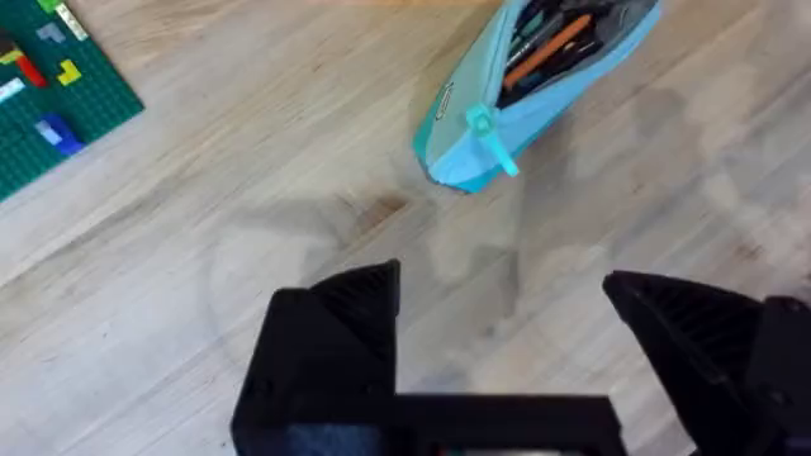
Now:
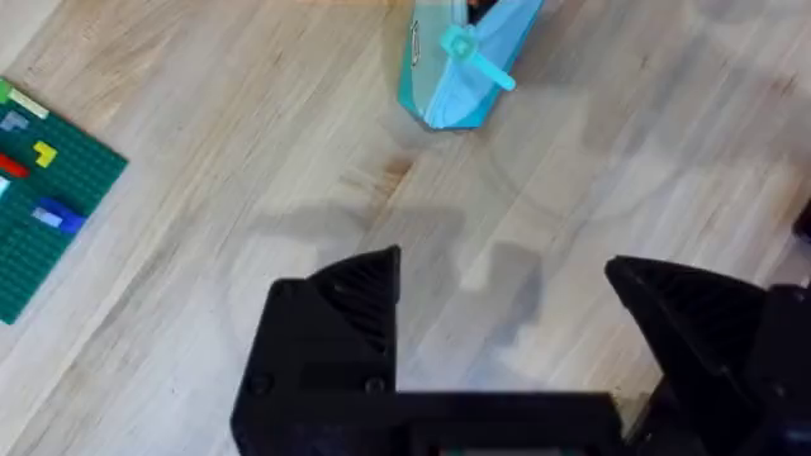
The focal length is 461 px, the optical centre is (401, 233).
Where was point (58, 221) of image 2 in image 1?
[58, 139]
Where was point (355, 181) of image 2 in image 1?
[347, 201]
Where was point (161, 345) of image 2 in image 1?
[111, 288]
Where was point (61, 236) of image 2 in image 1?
[54, 154]
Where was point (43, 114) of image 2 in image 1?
[81, 36]
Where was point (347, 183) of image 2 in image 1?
[340, 200]
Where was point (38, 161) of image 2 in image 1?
[60, 77]
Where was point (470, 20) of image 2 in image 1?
[498, 104]
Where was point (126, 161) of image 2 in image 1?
[143, 107]
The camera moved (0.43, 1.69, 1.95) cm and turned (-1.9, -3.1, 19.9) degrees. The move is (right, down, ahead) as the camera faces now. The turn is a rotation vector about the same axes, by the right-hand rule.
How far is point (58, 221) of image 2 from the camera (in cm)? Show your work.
In image 1: (58, 139)
Lens distortion: small
With the camera's turn undone = (58, 139) rotated by (1.9, 3.1, -19.9) degrees = (81, 241)
Disparity in x = 81 - 58 = 23 px
Pixels from centre = 81 - 401 = -320 px
Depth = (focal length * move right - pixels from centre * move ahead) / disparity = (461 * 0.43 - (-320) * 1.95) / 23 = (198.23 - (-624)) / 23 = 822.23 / 23 = 35.7 cm
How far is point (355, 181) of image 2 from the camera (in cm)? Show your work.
In image 1: (347, 201)
Lens distortion: small
With the camera's turn undone = (347, 201) rotated by (1.9, 3.1, -19.9) degrees = (361, 202)
Disparity in y = 202 - 181 = 21 px
Pixels from centre = 202 - 233 = -31 px
Depth = (focal length * move down - pixels from centre * move ahead) / disparity = (461 * 1.69 - (-31) * 1.95) / 21 = (779.09 - (-60.45)) / 21 = 839.54 / 21 = 40.0 cm
